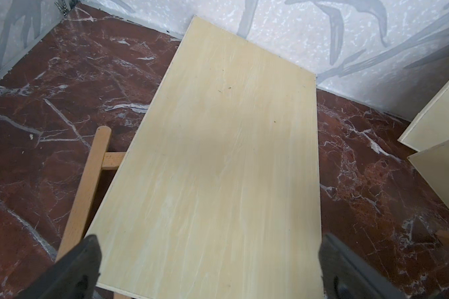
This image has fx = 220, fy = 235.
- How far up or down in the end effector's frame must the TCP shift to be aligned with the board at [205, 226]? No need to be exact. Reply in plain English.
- It's 15 cm down.
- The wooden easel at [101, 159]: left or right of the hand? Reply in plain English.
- Easy: left.
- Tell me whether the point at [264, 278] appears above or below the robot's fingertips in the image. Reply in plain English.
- In the image, the point at [264, 278] is below the robot's fingertips.
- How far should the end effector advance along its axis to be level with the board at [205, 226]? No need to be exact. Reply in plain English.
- About 13 cm, forward only.
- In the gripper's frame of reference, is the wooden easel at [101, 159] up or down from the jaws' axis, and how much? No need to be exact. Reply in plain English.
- Go 8 cm down.
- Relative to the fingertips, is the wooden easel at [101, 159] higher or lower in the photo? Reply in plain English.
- In the photo, the wooden easel at [101, 159] appears higher than the fingertips.
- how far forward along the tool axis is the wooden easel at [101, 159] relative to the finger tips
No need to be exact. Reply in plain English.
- Approximately 17 cm.
